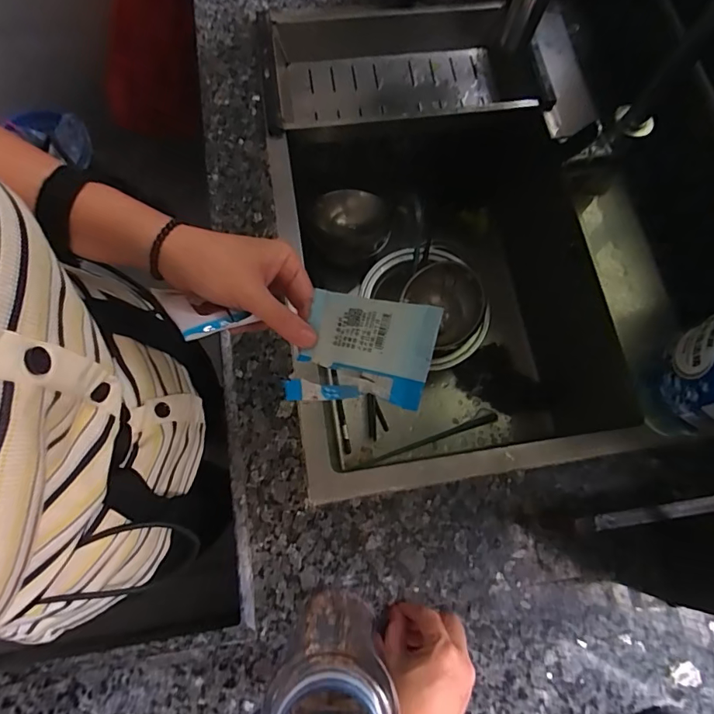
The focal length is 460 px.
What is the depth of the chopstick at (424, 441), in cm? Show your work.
Endpoints: (367, 461), (497, 415)
Actual span ≈ 20.7 cm
Span in the image = sqrt((497 - 367)^2 + (461 - 415)^2) = 138 px
Depth = focal length * actual span / span in the image = 460 * 20.7 / 138 = 69.0 cm
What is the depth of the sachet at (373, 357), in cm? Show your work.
Endpoints: (299, 353), (428, 372)
Actual span ≈ 8.8 cm
Span in the image = sqrt((428 - 299)^2 + (372 - 353)^2) = 130 px
Depth = focal length * actual span / span in the image = 460 * 8.8 / 130 = 31.1 cm
